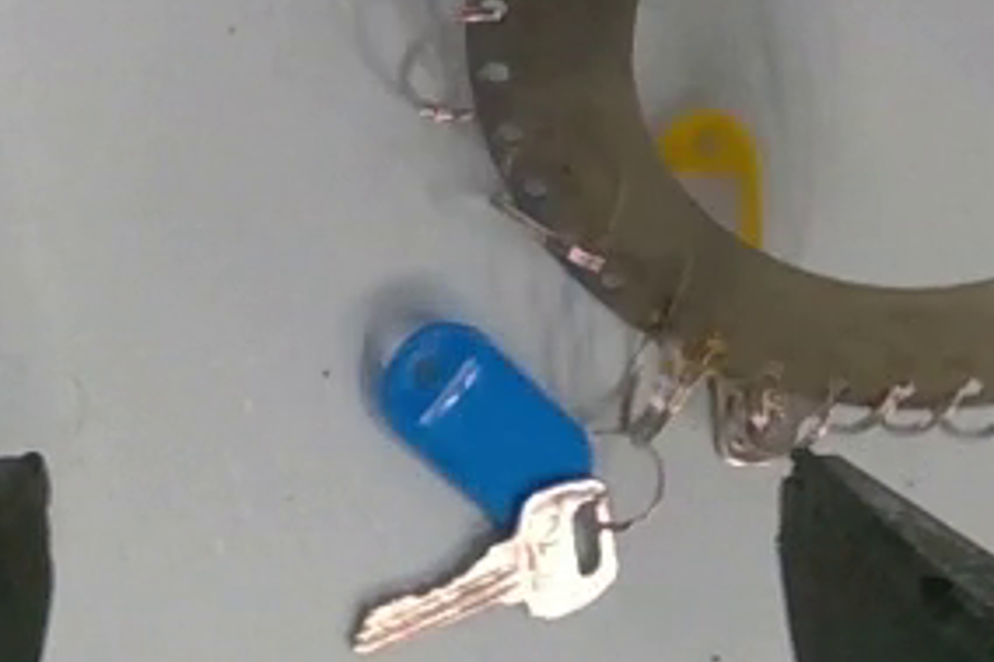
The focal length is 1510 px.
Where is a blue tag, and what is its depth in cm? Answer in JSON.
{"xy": [467, 408], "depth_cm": 24.8}
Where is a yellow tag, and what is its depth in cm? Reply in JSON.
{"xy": [722, 145], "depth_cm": 28.5}
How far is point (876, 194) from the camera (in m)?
0.307
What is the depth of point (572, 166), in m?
0.232
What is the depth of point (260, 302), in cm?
23.7
